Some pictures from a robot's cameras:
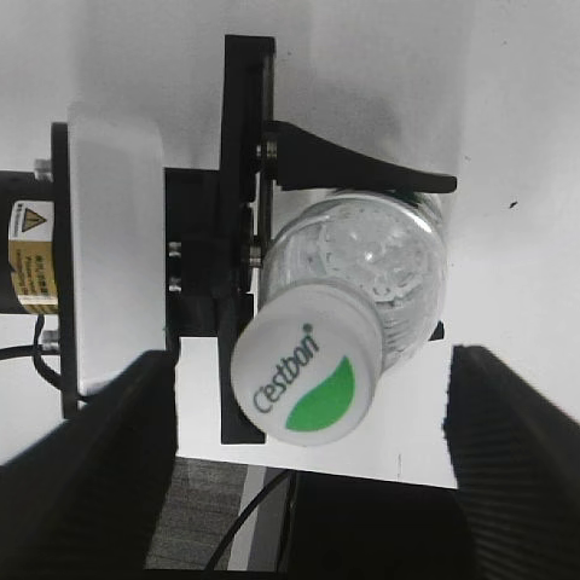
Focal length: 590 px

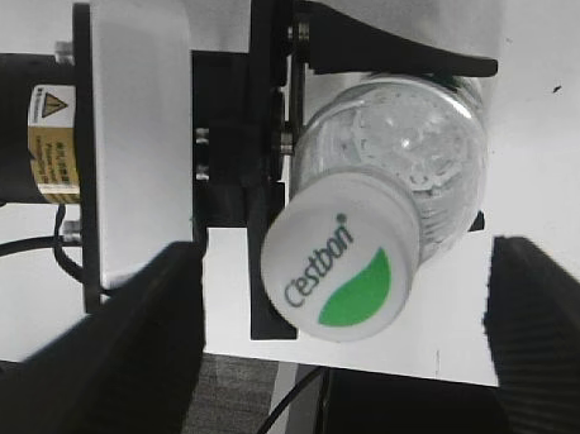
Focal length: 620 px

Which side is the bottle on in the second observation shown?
right

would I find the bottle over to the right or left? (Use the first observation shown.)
right

